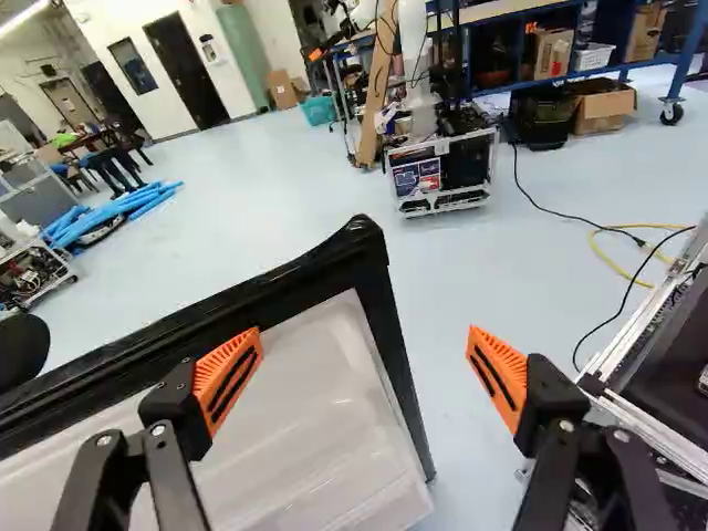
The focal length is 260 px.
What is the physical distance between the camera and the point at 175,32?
5130 millimetres

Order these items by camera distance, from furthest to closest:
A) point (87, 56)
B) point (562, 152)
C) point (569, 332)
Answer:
point (87, 56)
point (562, 152)
point (569, 332)

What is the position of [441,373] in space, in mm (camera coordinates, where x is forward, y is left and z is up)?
(918, -268, -337)

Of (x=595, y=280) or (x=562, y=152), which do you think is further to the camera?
(x=562, y=152)

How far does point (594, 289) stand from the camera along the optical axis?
1022mm

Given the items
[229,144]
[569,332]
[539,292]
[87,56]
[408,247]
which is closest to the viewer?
[569,332]

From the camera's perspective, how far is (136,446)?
10.2cm

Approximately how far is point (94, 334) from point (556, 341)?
2360mm

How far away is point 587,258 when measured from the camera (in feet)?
3.722

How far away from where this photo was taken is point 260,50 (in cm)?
587.8

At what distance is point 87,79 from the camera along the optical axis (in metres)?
5.488

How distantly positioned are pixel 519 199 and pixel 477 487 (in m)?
1.450

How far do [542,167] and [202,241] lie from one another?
2533mm

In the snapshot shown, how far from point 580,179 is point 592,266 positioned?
761mm

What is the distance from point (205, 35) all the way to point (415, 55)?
647.9 centimetres

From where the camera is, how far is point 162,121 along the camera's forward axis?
6179 millimetres

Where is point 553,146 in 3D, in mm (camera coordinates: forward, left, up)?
(1866, -1350, 930)

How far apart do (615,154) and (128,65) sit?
8572mm

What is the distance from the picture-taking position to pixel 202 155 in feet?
14.523

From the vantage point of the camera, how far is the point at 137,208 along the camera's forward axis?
298.2 centimetres

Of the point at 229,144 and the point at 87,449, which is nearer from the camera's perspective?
the point at 87,449

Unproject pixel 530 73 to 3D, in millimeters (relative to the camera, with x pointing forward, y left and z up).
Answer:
(1789, -1144, 1404)

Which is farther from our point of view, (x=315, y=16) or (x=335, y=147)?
(x=315, y=16)
